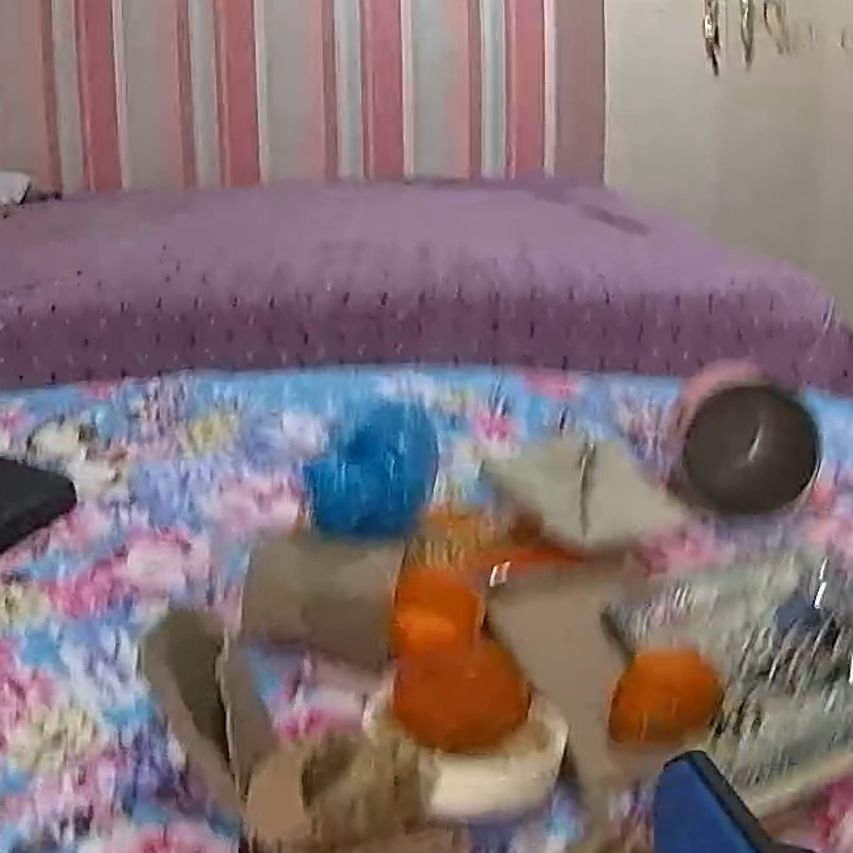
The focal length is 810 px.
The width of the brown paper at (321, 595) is 5.2 centimeters.
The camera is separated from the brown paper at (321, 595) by 28.4 centimeters.
